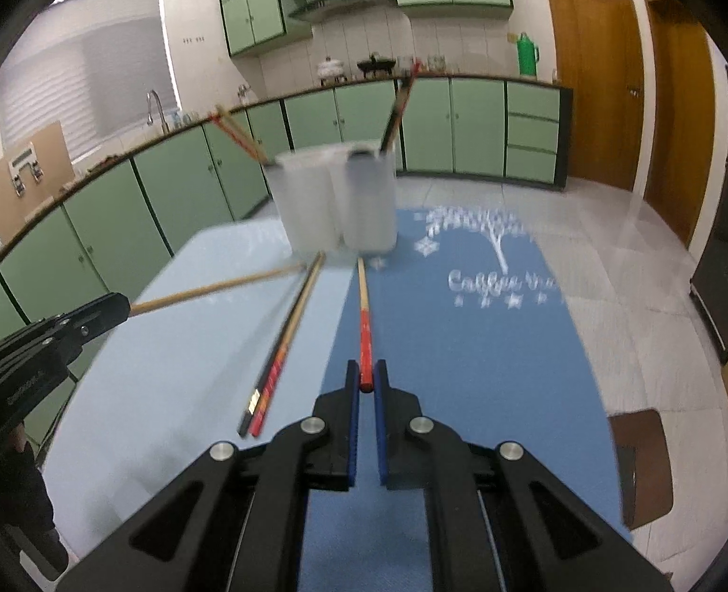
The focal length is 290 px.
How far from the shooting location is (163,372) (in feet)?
0.812

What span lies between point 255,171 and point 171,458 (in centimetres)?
202.1

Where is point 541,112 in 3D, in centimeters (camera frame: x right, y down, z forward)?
(114.2, -118.9, 133.1)

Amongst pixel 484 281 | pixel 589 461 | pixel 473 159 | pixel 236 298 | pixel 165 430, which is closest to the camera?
pixel 589 461

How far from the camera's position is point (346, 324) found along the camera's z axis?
26.8 cm

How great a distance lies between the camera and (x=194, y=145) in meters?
1.281

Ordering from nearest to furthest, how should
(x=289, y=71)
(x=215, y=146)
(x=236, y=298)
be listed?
(x=236, y=298), (x=215, y=146), (x=289, y=71)

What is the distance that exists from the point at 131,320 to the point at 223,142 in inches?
63.14

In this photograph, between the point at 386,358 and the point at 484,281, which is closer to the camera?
the point at 386,358

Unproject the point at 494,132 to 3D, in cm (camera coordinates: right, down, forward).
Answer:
(86.7, -109.0, 157.2)

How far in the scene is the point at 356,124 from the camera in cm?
187.8

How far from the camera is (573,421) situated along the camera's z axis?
15.7 centimetres

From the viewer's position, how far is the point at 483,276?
0.956 feet

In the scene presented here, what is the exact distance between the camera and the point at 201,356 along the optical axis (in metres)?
0.260

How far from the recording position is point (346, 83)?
1669mm

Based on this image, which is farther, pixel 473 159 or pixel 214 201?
pixel 473 159

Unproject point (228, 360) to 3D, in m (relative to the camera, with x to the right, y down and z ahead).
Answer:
(-0.130, 0.061, 0.252)

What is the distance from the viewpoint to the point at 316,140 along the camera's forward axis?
206.4 cm

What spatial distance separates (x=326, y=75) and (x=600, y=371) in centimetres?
252.7

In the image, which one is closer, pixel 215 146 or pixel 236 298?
pixel 236 298

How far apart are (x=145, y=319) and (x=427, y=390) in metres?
0.377

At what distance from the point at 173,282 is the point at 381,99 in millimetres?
1917

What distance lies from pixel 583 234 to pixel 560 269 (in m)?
0.448
